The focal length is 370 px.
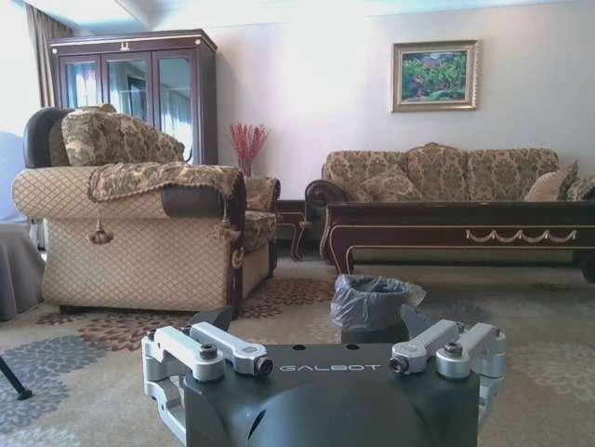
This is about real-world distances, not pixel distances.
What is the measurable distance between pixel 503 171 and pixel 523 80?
95.4cm

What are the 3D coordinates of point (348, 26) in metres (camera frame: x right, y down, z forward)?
(0.476, -1.931, 3.484)

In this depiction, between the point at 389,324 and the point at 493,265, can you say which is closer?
the point at 389,324

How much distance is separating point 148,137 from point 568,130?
3.572m

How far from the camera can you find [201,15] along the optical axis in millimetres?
3643

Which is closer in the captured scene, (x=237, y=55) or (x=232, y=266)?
(x=232, y=266)

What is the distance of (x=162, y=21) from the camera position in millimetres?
3696

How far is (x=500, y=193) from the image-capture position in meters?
3.053

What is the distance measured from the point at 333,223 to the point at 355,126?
7.159 feet

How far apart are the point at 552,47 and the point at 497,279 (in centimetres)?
243.8

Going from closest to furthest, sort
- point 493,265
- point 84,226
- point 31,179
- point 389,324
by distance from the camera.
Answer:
point 389,324 → point 31,179 → point 84,226 → point 493,265

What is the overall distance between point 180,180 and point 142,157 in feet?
2.144

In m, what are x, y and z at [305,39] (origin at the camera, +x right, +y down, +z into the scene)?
(0.067, -1.835, 3.545)

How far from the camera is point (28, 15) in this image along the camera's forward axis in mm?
3329

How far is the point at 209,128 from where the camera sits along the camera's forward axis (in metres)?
3.528

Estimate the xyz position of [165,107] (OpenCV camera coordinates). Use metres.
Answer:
(-1.249, -1.128, 3.410)

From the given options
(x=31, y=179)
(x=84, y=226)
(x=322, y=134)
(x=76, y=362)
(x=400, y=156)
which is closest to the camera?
(x=76, y=362)

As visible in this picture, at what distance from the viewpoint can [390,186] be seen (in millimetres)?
3056

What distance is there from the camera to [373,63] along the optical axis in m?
3.489

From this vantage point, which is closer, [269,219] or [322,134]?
[269,219]

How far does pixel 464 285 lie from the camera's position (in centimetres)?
213.9

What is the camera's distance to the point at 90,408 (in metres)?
0.918

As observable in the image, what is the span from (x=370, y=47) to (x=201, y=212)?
9.395 ft
